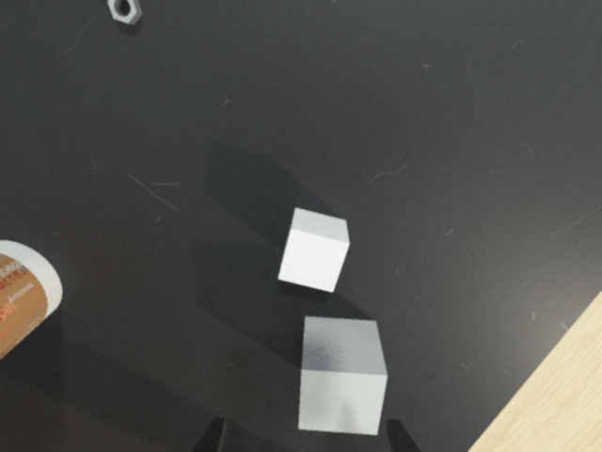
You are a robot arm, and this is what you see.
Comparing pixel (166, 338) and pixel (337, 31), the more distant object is pixel (166, 338).
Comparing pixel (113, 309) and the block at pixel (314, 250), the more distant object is pixel (113, 309).
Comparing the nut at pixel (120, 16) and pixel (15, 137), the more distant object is pixel (15, 137).
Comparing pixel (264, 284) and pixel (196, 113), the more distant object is pixel (264, 284).
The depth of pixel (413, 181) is twenty-two centimetres.
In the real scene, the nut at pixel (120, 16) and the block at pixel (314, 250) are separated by sixteen centimetres, point to point.
